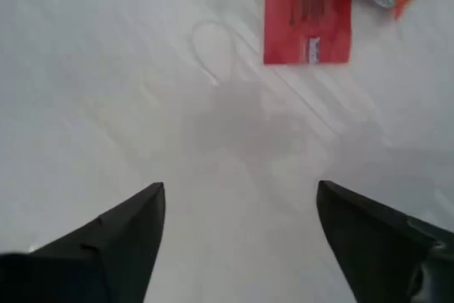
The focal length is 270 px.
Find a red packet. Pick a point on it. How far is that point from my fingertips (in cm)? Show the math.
Where the fingertips would meet: pixel (245, 198), depth: about 10.9 cm
Red packet: pixel (308, 30), depth: about 19.6 cm
Ahead = object depth - fingertip depth = 19.6 - 10.9 = 8.7 cm
Right of the fingertips: about 5.4 cm
Down from the fingertips: about -10.6 cm
Distance = sqrt(ahead^2 + right^2 + down^2) = sqrt(8.7^2 + 5.4^2 + (-10.6)^2) = 14.7 cm
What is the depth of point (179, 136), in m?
0.217
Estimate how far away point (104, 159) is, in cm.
22.5
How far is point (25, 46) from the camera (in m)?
0.214
